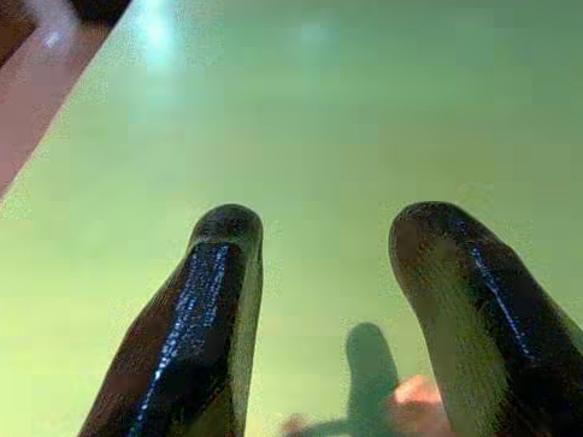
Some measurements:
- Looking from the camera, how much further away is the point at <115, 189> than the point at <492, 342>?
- 0.220m farther.
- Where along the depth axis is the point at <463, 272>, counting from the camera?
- Somewhere near 0.074m.
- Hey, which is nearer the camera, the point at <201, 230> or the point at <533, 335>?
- The point at <533, 335>.
